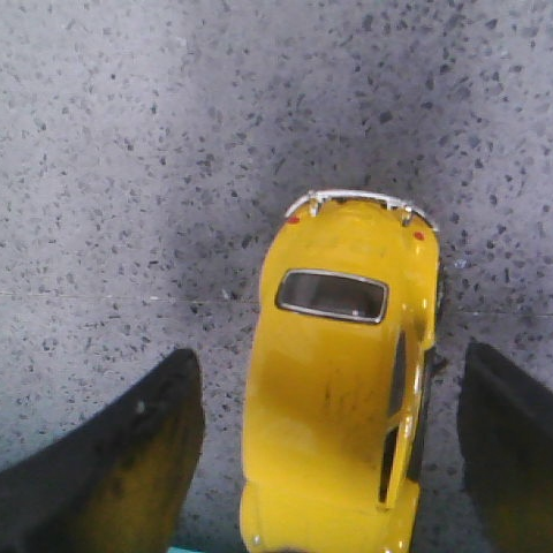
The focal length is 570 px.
Measure the gap from the fingertips to the yellow beetle at (339, 379). Round it.
=> 0.01 metres
